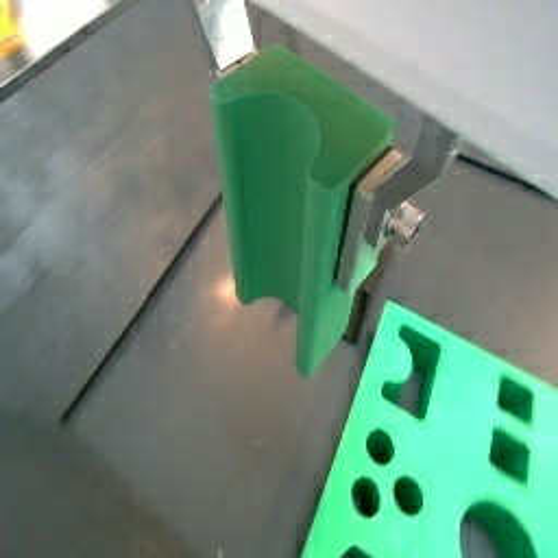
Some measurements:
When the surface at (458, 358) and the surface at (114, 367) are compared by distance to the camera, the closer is the surface at (458, 358).
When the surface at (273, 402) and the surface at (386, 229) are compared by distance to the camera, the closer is the surface at (386, 229).
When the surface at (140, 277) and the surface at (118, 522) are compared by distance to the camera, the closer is the surface at (118, 522).
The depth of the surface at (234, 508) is 11.7 inches.
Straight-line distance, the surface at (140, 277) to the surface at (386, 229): 13.3 inches.
